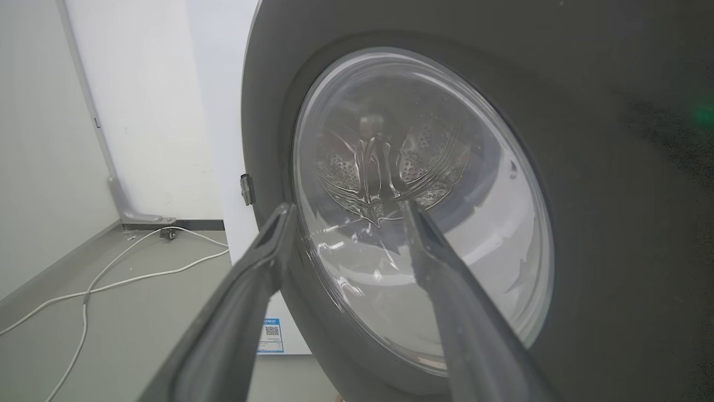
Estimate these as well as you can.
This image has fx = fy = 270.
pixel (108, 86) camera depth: 917 millimeters
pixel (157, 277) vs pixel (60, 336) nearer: pixel (60, 336)
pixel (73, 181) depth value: 897 millimeters
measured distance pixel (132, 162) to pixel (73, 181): 188 millimeters
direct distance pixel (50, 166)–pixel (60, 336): 517 millimeters
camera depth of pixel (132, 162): 1031 millimeters
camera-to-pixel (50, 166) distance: 815 millimeters
